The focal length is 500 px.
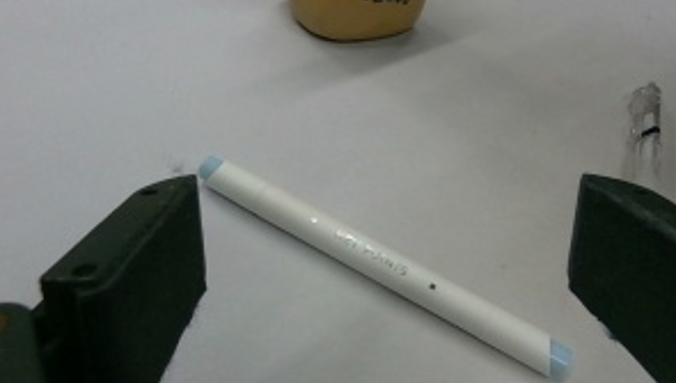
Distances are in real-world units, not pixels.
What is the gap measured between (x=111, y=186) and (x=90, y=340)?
0.14m

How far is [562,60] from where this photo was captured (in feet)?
1.02

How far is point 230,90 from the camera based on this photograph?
241mm

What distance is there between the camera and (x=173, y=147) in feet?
0.69

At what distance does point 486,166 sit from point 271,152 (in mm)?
100

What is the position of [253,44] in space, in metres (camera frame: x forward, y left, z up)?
(0.270, 0.046, 0.080)

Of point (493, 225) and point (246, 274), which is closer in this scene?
point (246, 274)

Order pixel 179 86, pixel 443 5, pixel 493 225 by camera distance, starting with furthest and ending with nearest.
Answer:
1. pixel 443 5
2. pixel 179 86
3. pixel 493 225

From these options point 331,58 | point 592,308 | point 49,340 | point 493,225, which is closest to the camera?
point 49,340

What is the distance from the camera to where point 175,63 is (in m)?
0.25

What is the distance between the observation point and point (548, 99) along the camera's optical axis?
10.94 inches

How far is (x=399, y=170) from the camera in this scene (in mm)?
221

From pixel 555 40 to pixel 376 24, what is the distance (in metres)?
0.14

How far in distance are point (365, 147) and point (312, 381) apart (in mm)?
109

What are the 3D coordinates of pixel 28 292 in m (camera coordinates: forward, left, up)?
(0.159, 0.097, -0.032)

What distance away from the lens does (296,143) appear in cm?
22.3

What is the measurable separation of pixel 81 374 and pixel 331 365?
10.1cm

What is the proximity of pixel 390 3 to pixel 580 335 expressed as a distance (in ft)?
0.62

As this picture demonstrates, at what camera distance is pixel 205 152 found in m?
0.21

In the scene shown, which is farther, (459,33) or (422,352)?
(459,33)

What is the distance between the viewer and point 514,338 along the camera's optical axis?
0.16 m

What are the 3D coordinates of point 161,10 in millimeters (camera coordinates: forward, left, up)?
(279, 100, 103)

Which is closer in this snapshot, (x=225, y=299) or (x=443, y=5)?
(x=225, y=299)
